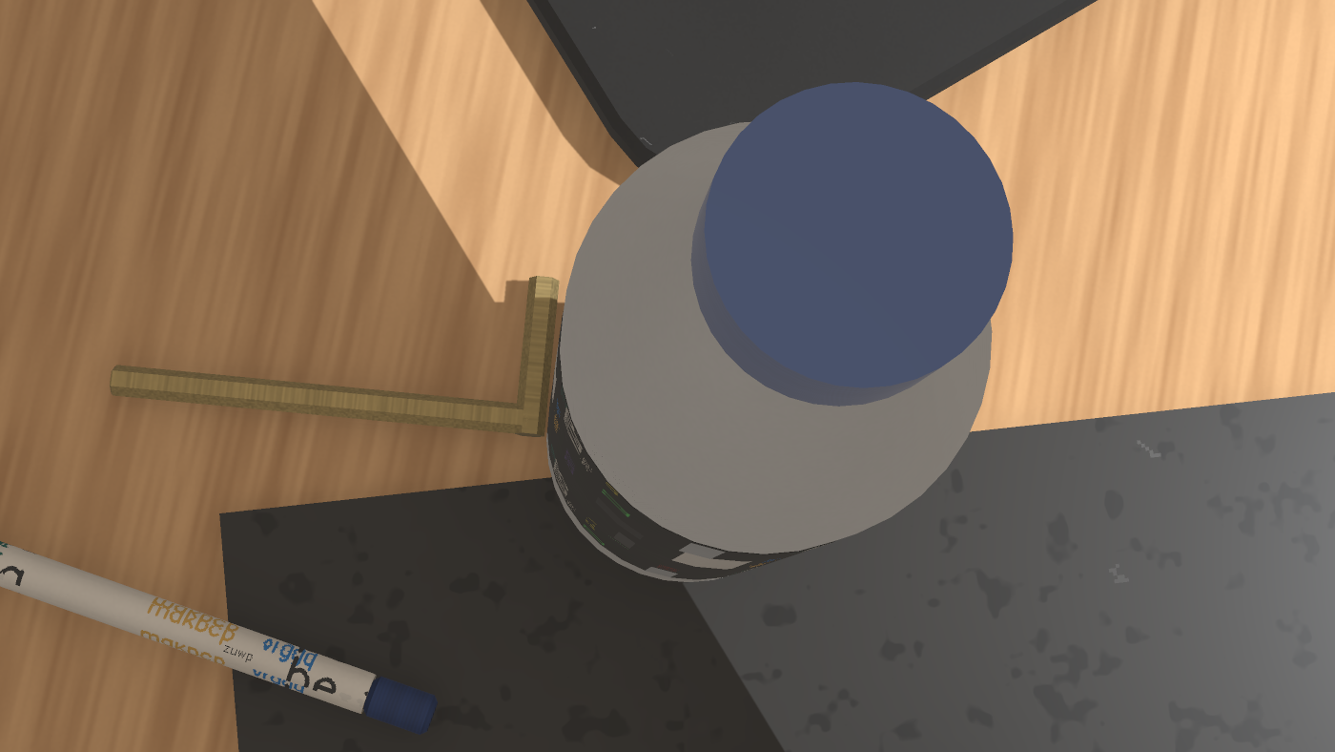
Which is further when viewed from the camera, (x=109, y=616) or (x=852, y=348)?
(x=109, y=616)

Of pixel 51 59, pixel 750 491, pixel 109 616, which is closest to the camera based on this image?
pixel 750 491

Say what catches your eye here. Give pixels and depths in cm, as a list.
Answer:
- bottle (781, 332): 16.9 cm

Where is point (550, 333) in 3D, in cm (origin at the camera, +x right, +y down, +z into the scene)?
(-2.2, -0.8, 34.1)

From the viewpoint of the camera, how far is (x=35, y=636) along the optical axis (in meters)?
0.33

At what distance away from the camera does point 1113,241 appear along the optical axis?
1.173 feet

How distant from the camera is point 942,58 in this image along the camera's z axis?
35.0cm

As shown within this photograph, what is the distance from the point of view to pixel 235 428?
33.7 centimetres

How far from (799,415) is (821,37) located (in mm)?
173

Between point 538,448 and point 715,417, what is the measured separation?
5.82 inches

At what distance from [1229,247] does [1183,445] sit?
0.04 meters

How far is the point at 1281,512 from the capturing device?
0.35m

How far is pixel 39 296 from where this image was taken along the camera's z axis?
338 mm

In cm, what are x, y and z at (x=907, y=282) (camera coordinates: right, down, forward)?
(2.3, -0.9, 17.1)

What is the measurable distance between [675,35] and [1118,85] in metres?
0.09

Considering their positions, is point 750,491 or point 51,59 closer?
point 750,491

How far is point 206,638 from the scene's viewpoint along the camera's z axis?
12.64 inches

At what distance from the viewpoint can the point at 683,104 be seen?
1.128 feet
